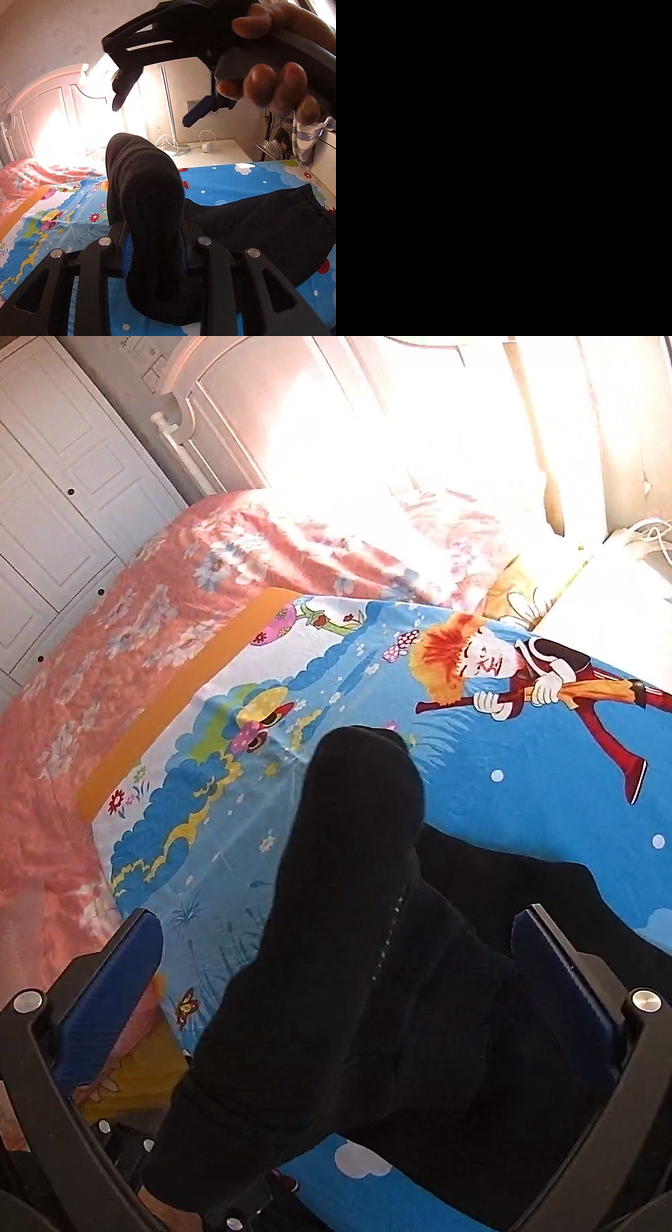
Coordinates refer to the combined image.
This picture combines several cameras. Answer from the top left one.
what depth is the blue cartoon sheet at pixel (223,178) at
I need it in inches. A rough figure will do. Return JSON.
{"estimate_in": 20}
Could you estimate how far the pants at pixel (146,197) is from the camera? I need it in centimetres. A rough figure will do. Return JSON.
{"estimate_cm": 9}
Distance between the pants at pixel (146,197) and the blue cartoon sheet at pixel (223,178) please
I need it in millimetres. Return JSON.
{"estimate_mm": 450}
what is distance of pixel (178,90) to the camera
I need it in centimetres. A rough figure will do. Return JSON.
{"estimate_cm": 84}
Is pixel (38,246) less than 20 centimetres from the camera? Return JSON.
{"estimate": false}
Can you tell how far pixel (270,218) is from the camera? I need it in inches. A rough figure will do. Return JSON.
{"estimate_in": 10}
